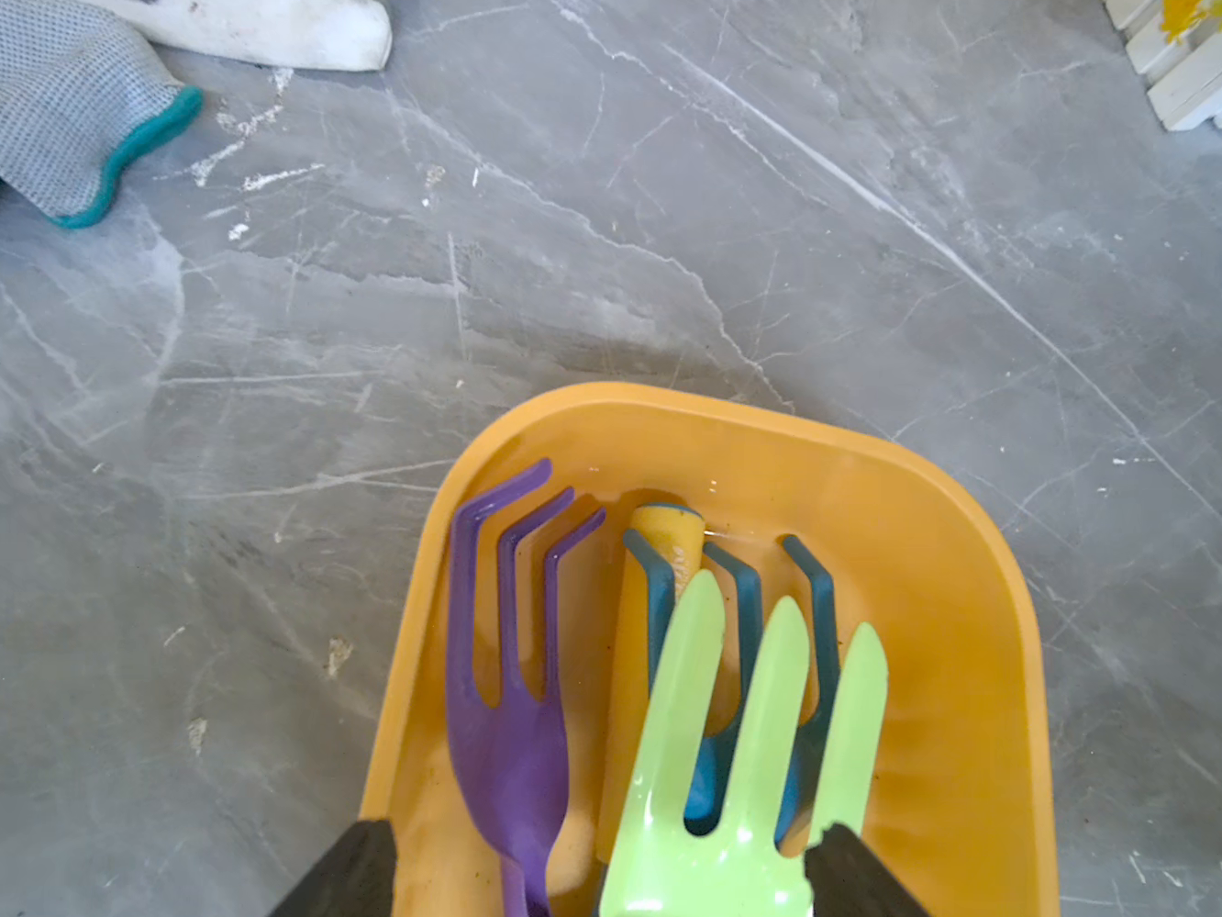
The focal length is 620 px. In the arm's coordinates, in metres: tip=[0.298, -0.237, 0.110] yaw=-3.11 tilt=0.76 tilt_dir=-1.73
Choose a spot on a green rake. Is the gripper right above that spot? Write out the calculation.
Green rake: pixel (716, 879)
Going straight down, the gripper lands at: (541, 788)
Gap right in the picture ≈ 0.046 m
Gap up in the picture ≈ -0.021 m
Picture right, in the arm's axes = (cos(yaw), sin(yaw)) = (cos(-3.11), sin(-3.11)) = (-1.000, -0.032)
Picture up, in the arm's axes = (-sin(yaw), cos(yaw)) = (0.032, -1.000)
Move = gap right · picture right + gap up · picture up = 0.046 · (-1.000, -0.032) + (-0.021) · (0.032, -1.000) = (-0.047, 0.020) m
Goal = tip + move = (0.298, -0.237) + (-0.047, 0.020) = (0.251, -0.217) m
Distance to move = √((-0.047)² + 0.020²) = 0.051 m
Lined up (within 0.02 m)? 0.051 ≥ 0.02, so no
